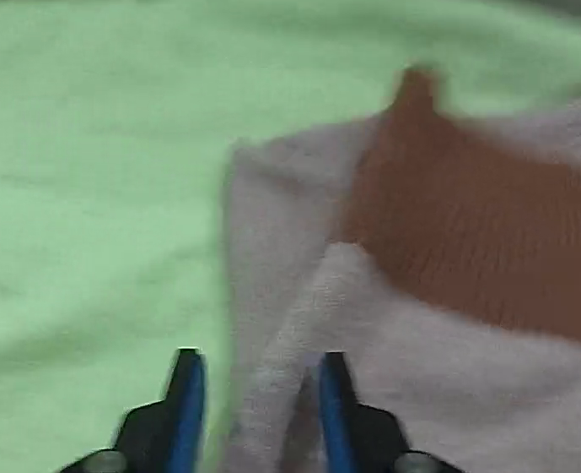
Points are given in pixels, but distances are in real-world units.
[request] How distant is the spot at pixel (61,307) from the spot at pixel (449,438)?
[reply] around 5.2 inches
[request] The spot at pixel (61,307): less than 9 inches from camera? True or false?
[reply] true
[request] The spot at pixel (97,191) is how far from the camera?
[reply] around 7.5 inches
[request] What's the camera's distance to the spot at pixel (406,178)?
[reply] around 6.8 inches
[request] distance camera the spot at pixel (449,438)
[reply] around 5.2 inches
